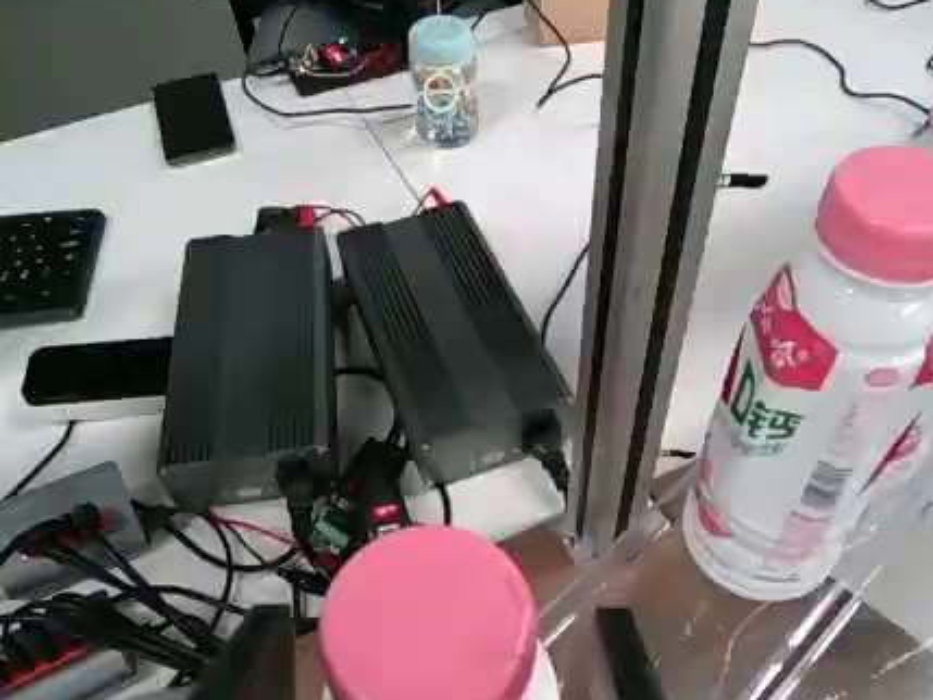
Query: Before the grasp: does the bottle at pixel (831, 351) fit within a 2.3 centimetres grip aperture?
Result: No
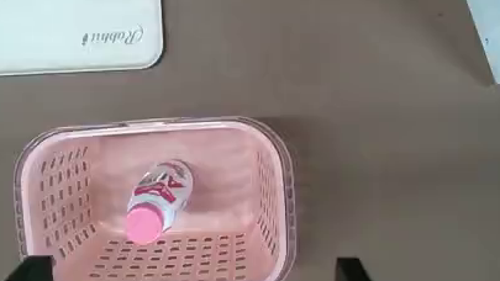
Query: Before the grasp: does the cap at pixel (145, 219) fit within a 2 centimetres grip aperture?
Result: No
